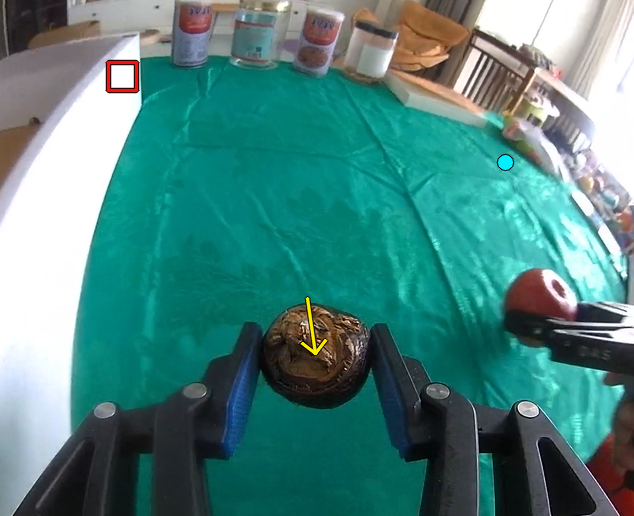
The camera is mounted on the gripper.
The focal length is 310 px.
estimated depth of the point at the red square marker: 218 mm
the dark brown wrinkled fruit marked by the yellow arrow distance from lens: 97 mm
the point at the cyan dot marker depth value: 478 mm
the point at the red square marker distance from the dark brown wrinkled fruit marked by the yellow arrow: 301 mm
